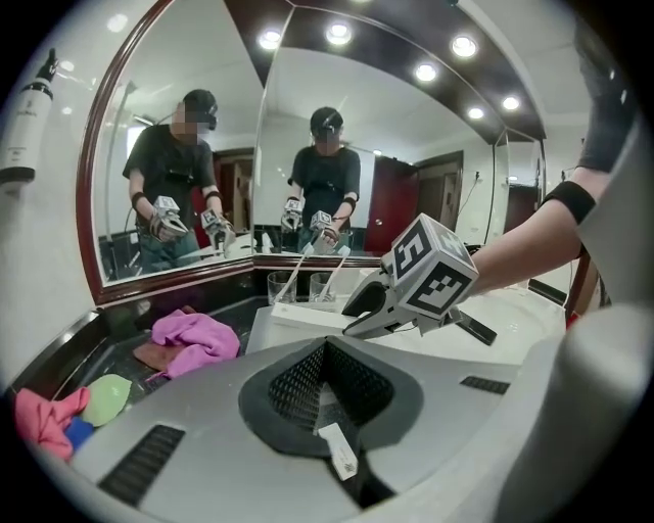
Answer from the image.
distance from camera to the spot at x=444, y=292 (cm)?
I'd estimate 13 cm.

Tell me the distance from the camera to the spot at x=365, y=388. [cm]
It's 6 cm away.

what depth is the spot at x=285, y=116 at
[cm]
The camera is 134 cm from the spot at x=285, y=116.

